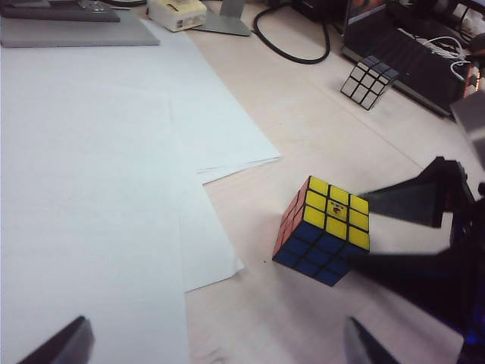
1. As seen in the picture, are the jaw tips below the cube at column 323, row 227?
Yes.
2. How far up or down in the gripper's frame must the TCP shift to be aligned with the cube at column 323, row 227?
Go 71 millimeters down.
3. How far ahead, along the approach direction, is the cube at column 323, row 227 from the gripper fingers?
Roughly 140 millimeters.
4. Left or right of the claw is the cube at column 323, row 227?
For the cube at column 323, row 227, it's right.
